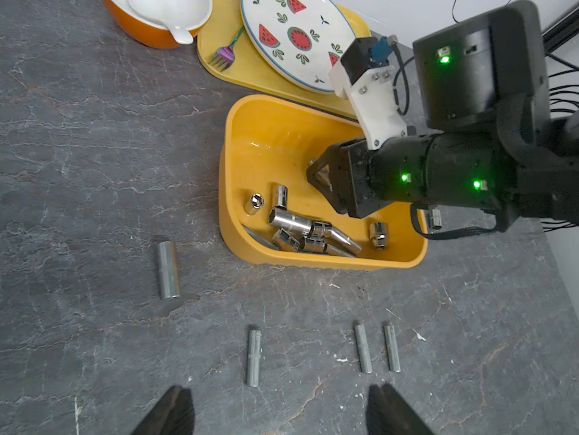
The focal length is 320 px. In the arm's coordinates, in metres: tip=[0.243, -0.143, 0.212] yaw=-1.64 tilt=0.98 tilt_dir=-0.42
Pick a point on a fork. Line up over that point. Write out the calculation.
Fork: pixel (222, 59)
Going straight down, the gripper lands at: (164, 383)
Error right in the picture: about 0.020 m
Error up in the picture: about 0.343 m
Picture right, in the arm's axes = (cos(yaw), sin(yaw)) = (cos(-1.64), sin(-1.64)) = (-0.069, -0.998)
Picture up, in the arm's axes = (-sin(yaw), cos(yaw)) = (0.998, -0.069)
Move = error right * picture right + error up * picture up = 0.020 * (-0.069, -0.998) + 0.343 * (0.998, -0.069) = (0.341, -0.044) m
Target = tip + move = (0.243, -0.143) + (0.341, -0.044) = (0.584, -0.187) m
Length of the move = sqrt(0.341^2 + (-0.044)^2) = 0.344 m
Lined up to begin with (within 0.02 m)? 0.344 >= 0.02, so no
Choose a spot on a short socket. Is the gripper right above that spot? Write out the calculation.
Short socket: pixel (296, 224)
Going straight down, the gripper lands at: (164, 383)
Error right in the picture: about 0.114 m
Error up in the picture: about 0.145 m
Picture right, in the arm's axes = (cos(yaw), sin(yaw)) = (cos(-1.64), sin(-1.64)) = (-0.069, -0.998)
Picture up, in the arm's axes = (-sin(yaw), cos(yaw)) = (0.998, -0.069)
Move = error right * picture right + error up * picture up = 0.114 * (-0.069, -0.998) + 0.145 * (0.998, -0.069) = (0.137, -0.124) m
Target = tip + move = (0.243, -0.143) + (0.137, -0.124) = (0.380, -0.267) m
Length of the move = sqrt(0.137^2 + (-0.124)^2) = 0.185 m
Lined up (within 0.02 m)? 0.185 >= 0.02, so no
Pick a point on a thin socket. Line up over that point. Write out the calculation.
Thin socket: pixel (169, 274)
Going straight down, the gripper lands at: (164, 383)
Error right in the picture: about -0.010 m
Error up in the picture: about 0.081 m
Picture right, in the arm's axes = (cos(yaw), sin(yaw)) = (cos(-1.64), sin(-1.64)) = (-0.069, -0.998)
Picture up, in the arm's axes = (-sin(yaw), cos(yaw)) = (0.998, -0.069)
Move = error right * picture right + error up * picture up = -0.010 * (-0.069, -0.998) + 0.081 * (0.998, -0.069) = (0.082, 0.004) m
Target = tip + move = (0.243, -0.143) + (0.082, 0.004) = (0.325, -0.139) m
Length of the move = sqrt(0.082^2 + 0.004^2) = 0.082 m
Lined up to begin with (within 0.02 m)? 0.082 >= 0.02, so no
